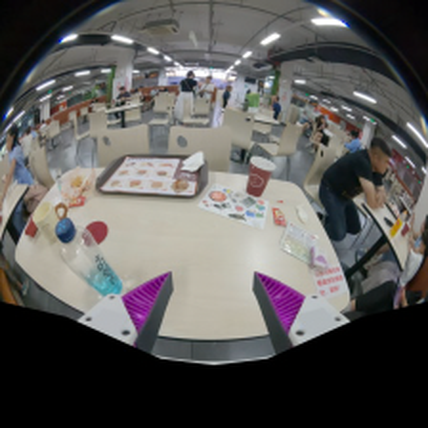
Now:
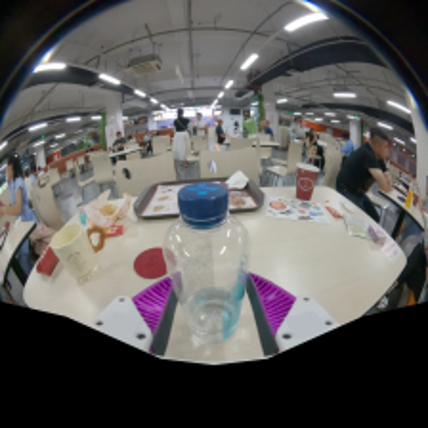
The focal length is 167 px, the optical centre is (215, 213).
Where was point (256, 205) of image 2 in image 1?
[194, 193]
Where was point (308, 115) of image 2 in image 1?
[325, 102]
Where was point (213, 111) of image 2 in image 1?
[227, 76]
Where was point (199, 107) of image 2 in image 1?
[214, 70]
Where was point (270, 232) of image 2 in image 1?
[190, 224]
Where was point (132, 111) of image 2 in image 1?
[145, 65]
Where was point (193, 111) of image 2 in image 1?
[207, 72]
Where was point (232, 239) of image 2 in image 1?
[71, 252]
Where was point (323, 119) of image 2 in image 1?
[339, 110]
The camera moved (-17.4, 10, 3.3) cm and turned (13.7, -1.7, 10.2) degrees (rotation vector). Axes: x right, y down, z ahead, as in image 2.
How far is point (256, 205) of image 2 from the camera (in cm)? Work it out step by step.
Match in image 1: (194, 193)
Lens distortion: small
Corrected for the turn = (194, 193) rotated by (-13.7, 1.7, -10.2) degrees = (199, 237)
Parallax in x = 199 − 256 = -57 px
Pixels from centre = 199 − 215 = -16 px
Depth = (focal length × move right − pixels from centre × move ahead) ÷ parallax = (167 × (-17.4) − (-16) × 3.3) ÷ (-57) = (-2905.8 − (-52.8)) ÷ (-57) = -2853 ÷ (-57) = 50.1 cm
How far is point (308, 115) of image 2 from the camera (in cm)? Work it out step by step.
Match in image 1: (325, 102)
Lens distortion: too large to triangulate
Depth by eye ≈ 610.5 cm
